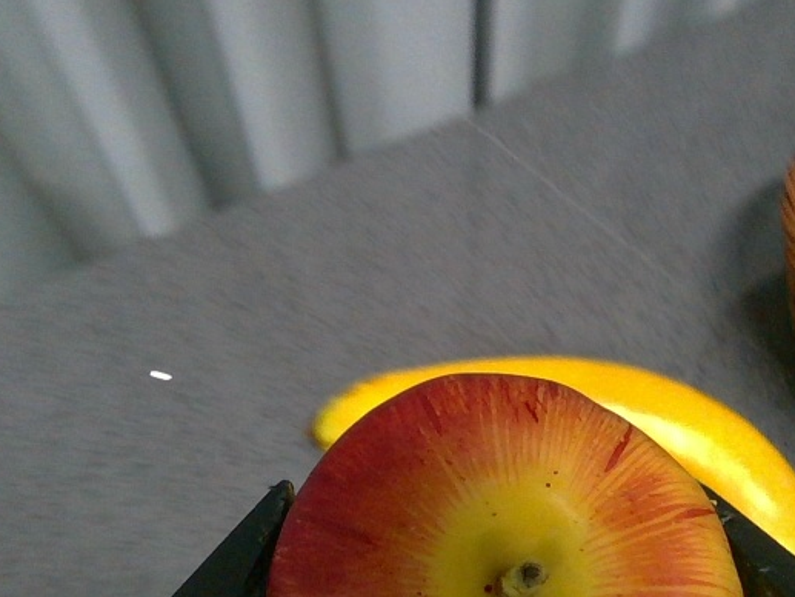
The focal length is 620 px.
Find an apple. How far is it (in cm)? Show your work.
Position in the image: (494, 554)
Edges: (276, 548), (728, 548)
Apparent size = 728 - 276 = 452 px
Actual size ≈ 5.4 cm
Distance from the camera = focal length × actual size / apparent size = 620 × 5.4 / 452 = 7.4 cm
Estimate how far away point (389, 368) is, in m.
0.288
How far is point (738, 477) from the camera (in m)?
0.209
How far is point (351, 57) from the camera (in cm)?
38.4
